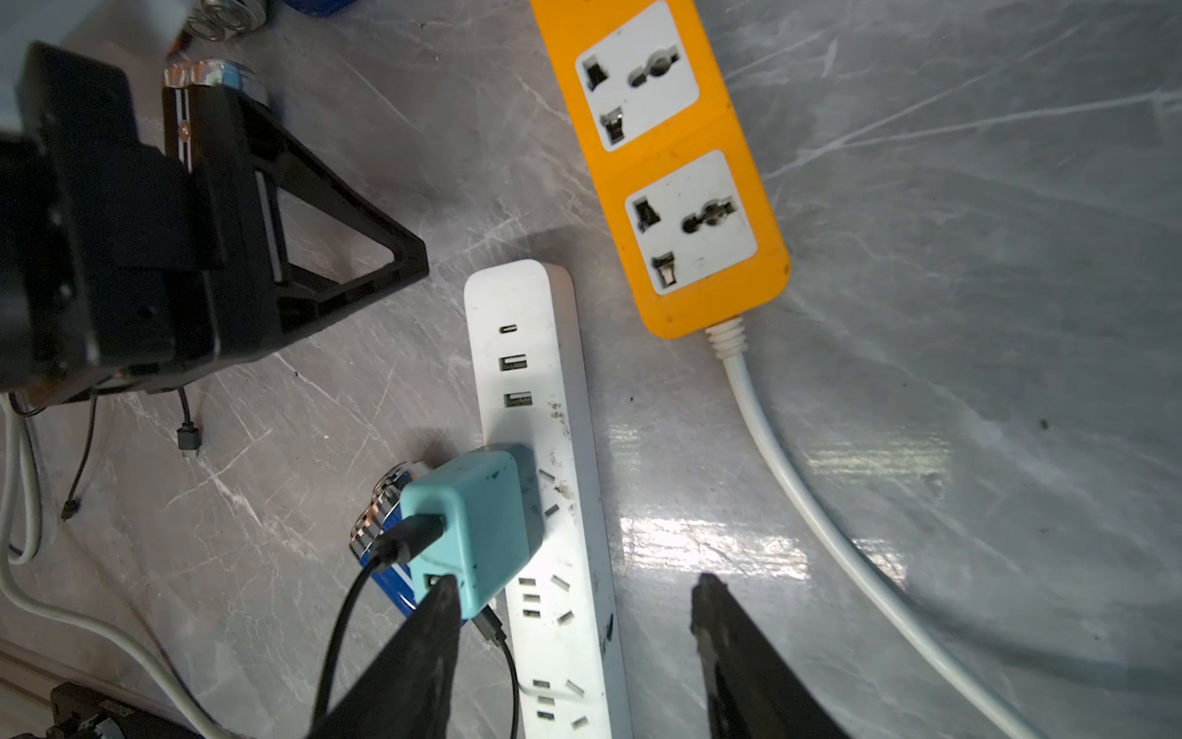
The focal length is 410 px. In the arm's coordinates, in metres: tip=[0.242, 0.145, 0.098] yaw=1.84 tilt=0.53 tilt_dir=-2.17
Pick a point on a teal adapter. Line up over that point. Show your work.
Teal adapter: pixel (482, 491)
Where the gripper would land: (653, 474)
Gap right in the picture: about -0.046 m
Gap up in the picture: about 0.007 m, ignoring height (the point only appears below the landing spot because of the viewpoint)
Picture right, in the arm's axes = (cos(yaw), sin(yaw)) = (cos(1.84), sin(1.84)) = (-0.266, 0.964)
Picture up, in the arm's axes = (-sin(yaw), cos(yaw)) = (-0.964, -0.266)
Move = gap right * picture right + gap up * picture up = -0.046 * (-0.266, 0.964) + 0.007 * (-0.964, -0.266) = (0.005, -0.046) m
Target = tip + move = (0.242, 0.145) + (0.005, -0.046) = (0.247, 0.099) m
Length of the move = sqrt(0.005^2 + (-0.046)^2) = 0.046 m
Lined up already (within 0.02 m)? 0.046 >= 0.02, so no
